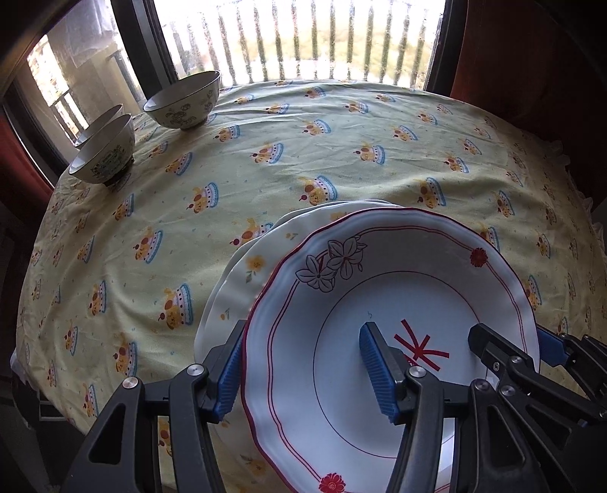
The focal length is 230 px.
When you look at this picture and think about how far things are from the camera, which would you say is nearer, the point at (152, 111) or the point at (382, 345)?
The nearer one is the point at (382, 345).
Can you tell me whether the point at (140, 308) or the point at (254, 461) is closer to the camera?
It looks like the point at (254, 461) is nearer.
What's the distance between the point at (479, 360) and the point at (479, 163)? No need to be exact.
My estimate is 27 cm.
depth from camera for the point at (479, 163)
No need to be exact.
Somewhere near 23 cm.
